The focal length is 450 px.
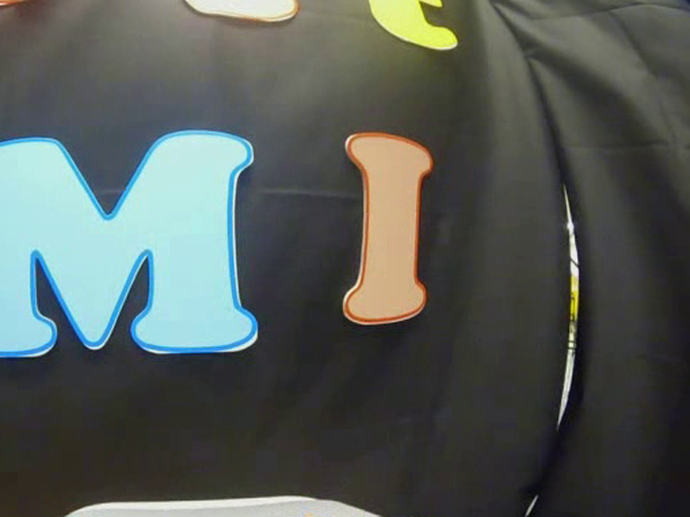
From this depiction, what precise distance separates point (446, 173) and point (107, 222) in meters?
0.490

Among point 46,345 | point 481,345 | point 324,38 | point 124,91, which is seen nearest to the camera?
point 46,345

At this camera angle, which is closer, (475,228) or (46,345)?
(46,345)

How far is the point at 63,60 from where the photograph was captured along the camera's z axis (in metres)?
0.422

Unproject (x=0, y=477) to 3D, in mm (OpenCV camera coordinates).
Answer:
(-404, 295, 333)

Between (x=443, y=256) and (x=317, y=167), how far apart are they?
242 millimetres

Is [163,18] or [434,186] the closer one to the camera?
[163,18]

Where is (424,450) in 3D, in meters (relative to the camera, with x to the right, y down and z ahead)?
(0.152, 0.340, 0.645)

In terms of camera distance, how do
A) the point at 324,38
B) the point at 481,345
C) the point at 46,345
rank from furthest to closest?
the point at 481,345
the point at 324,38
the point at 46,345

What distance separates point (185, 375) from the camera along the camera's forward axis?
44.8cm

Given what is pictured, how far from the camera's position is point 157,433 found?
43.2 centimetres

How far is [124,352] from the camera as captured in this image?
0.416 metres

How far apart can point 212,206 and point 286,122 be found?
171 mm

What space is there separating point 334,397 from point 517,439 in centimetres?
39.2

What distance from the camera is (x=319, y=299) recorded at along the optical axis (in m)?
0.539

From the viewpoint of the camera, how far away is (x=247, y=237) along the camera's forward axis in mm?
491

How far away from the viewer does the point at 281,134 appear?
1.739ft

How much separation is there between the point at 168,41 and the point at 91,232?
32.3 cm

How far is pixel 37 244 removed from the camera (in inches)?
14.95

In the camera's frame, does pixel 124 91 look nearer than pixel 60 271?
No

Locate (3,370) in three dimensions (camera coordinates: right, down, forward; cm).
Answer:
(-37.4, 13.0, 35.3)

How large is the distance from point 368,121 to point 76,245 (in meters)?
0.428

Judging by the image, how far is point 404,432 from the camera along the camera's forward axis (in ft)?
2.040
